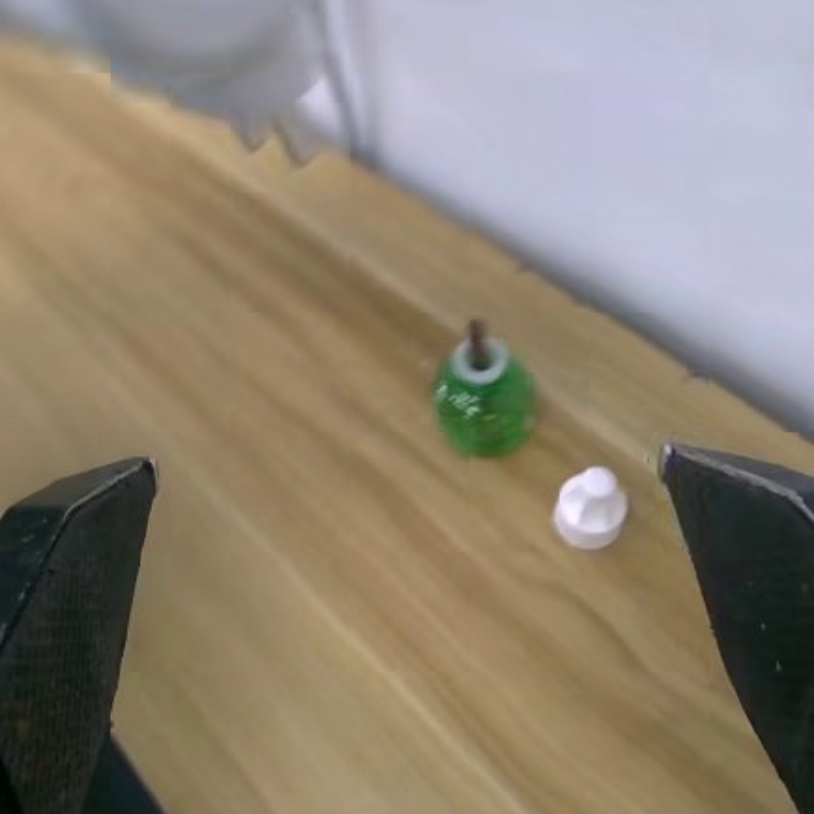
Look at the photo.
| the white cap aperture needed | 0.029 m |
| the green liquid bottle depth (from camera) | 0.297 m |
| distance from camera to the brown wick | 0.287 m |
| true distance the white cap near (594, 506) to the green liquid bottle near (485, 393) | 0.060 m |
